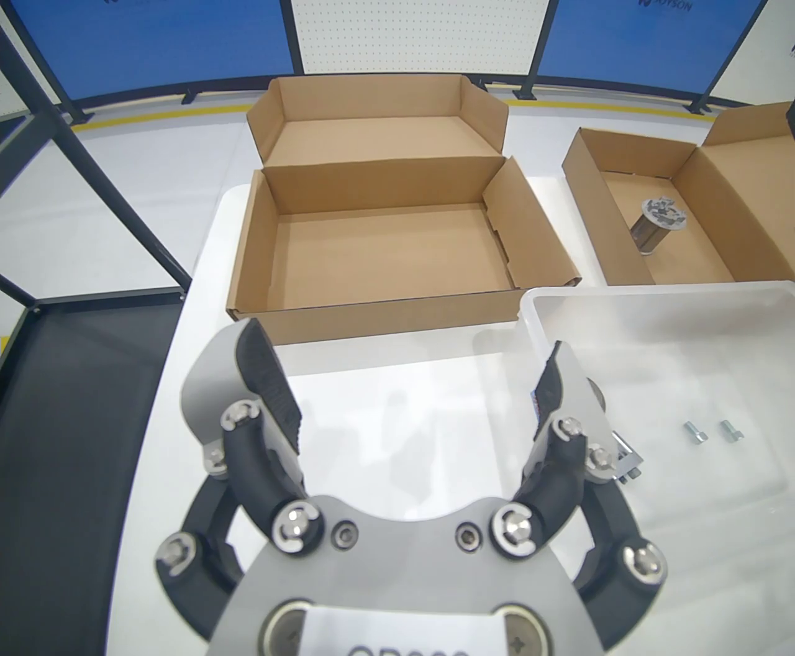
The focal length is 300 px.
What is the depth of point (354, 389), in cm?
29.0
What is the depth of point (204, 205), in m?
1.172
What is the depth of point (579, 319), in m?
0.272
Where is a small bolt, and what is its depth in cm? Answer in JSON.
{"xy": [691, 429], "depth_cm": 27.4}
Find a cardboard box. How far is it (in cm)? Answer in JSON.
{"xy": [387, 212], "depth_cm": 41.2}
